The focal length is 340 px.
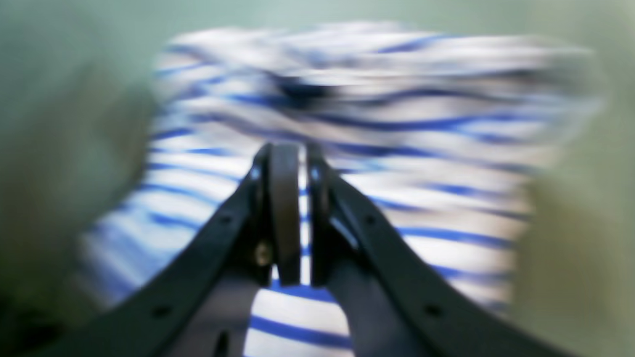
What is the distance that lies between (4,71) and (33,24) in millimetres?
53

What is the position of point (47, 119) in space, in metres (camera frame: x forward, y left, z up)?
(0.276, 0.229, 0.050)

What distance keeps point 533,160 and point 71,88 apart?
14.23 inches

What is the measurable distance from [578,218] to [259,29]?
0.26 metres

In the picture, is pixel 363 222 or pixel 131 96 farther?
pixel 131 96

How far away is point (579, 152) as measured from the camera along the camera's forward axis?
0.736 ft

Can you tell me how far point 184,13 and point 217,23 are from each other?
36 mm

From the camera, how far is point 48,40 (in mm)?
305

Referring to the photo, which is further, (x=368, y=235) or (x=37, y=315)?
(x=37, y=315)

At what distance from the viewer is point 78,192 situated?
0.25 meters

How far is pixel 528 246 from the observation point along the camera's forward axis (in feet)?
0.67

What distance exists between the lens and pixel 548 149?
0.744ft

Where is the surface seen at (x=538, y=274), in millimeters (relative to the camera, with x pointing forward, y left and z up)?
(200, -128, -56)

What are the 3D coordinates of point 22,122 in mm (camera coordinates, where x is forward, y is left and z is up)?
(277, 253, 48)

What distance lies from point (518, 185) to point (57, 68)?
380 millimetres

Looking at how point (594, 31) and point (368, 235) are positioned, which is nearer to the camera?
point (368, 235)

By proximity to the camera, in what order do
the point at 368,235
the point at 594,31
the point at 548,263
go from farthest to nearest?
the point at 594,31 > the point at 548,263 > the point at 368,235

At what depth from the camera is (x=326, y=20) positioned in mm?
282

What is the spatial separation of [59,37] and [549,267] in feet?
1.41

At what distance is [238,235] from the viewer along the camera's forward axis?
79 millimetres

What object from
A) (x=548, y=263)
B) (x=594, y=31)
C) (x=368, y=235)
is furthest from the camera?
(x=594, y=31)

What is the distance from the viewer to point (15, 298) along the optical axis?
22.8 centimetres

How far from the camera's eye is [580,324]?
0.19m
